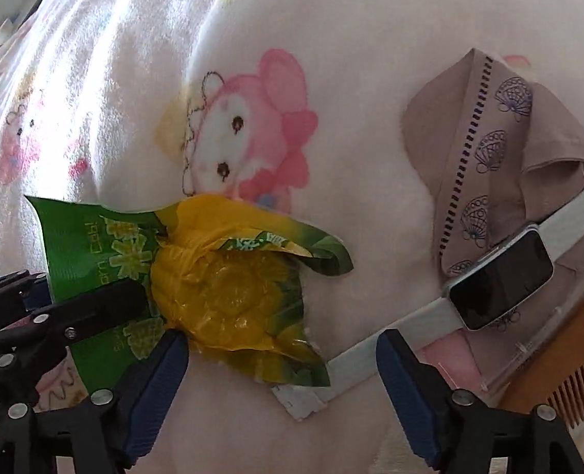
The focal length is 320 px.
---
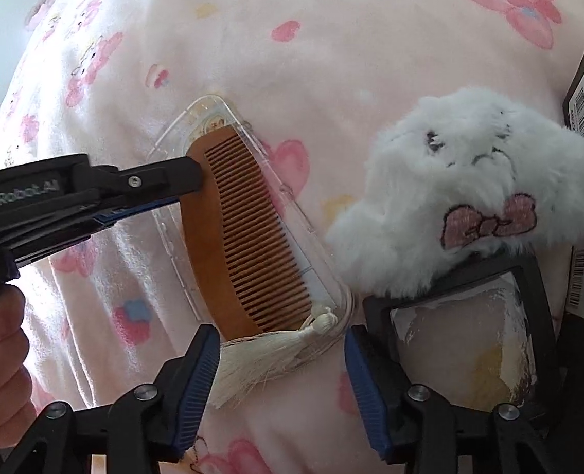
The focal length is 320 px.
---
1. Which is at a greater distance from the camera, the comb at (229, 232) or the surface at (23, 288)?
The surface at (23, 288).
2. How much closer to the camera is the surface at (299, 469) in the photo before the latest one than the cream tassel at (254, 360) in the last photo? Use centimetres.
2.7 cm.
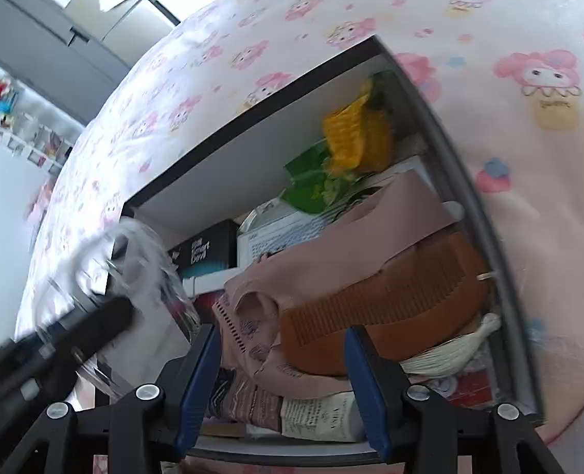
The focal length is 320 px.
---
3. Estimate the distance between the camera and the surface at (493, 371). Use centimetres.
12.8 cm.
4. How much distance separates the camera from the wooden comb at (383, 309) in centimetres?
16.0 cm.
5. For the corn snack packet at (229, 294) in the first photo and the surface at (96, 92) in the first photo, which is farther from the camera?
The surface at (96, 92) in the first photo.
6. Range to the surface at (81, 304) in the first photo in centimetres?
8.8 cm.
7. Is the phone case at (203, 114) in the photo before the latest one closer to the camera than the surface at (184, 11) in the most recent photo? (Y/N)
Y.
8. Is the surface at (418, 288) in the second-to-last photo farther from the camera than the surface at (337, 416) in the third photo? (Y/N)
N.
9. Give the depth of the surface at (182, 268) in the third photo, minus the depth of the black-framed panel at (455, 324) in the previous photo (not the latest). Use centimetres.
20.0 cm.
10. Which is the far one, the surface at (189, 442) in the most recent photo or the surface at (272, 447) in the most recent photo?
The surface at (272, 447) in the most recent photo.
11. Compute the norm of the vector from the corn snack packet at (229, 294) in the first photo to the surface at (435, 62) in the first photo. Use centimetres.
11.5 cm.
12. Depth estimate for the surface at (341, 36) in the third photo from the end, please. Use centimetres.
11.0 cm.
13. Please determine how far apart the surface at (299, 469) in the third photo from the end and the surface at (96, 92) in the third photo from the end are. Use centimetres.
21.1 cm.
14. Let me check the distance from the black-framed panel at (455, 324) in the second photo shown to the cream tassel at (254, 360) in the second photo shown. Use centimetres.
8.1 cm.
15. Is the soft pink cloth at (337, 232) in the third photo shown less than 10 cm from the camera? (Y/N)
N.
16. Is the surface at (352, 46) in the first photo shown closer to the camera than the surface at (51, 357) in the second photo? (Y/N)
Y.
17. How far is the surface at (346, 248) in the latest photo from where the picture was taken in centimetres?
18.2 cm.
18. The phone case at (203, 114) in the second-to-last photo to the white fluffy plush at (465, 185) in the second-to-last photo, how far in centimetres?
13.6 cm.
